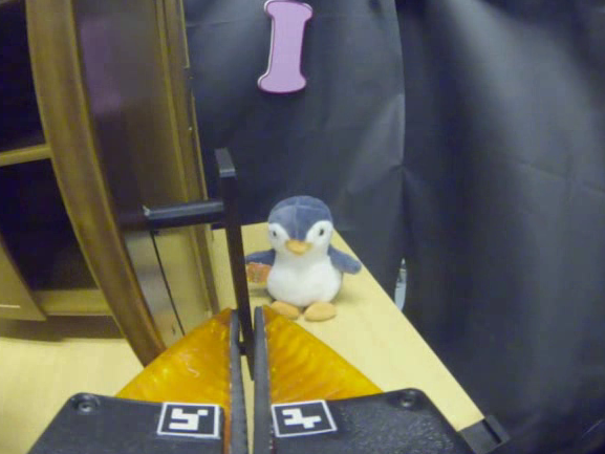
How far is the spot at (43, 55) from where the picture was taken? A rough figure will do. 60 millimetres
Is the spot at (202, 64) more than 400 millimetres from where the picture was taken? yes
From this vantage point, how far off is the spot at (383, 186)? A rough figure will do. 906 millimetres
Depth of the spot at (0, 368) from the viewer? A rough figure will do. 336 millimetres
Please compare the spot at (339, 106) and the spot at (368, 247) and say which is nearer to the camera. the spot at (339, 106)
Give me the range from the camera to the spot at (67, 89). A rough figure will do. 68 millimetres
